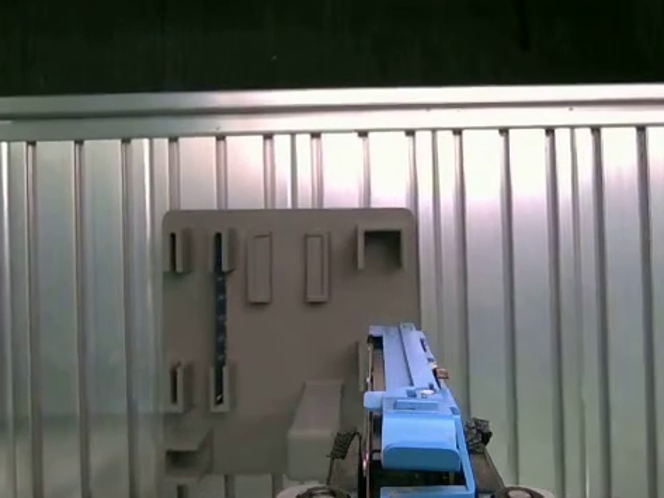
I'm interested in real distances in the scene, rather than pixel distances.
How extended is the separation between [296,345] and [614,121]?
32.5cm

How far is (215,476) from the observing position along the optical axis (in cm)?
47.2

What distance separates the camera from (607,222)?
0.452 metres

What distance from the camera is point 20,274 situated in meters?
0.477

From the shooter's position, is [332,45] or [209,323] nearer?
[209,323]

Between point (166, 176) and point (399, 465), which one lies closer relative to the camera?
point (399, 465)

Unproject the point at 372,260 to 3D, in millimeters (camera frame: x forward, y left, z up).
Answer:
(453, -34, -9)

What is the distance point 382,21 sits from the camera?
1234mm

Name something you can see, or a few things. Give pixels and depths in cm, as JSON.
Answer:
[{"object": "disk", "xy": [410, 424], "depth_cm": 13.1}, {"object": "holder plate", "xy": [291, 331], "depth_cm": 45.8}]

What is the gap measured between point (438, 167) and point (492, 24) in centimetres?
92.4

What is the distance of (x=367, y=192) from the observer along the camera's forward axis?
461 mm

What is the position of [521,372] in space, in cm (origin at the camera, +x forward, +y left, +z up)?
(46.0, -15.9, -10.4)

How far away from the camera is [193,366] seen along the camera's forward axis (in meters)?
0.462

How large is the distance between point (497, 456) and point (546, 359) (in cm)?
9.1

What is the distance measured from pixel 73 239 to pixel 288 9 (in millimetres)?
948

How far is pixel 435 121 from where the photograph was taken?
0.456m

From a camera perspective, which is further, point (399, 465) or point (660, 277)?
point (660, 277)

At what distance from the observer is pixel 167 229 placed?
0.442 meters
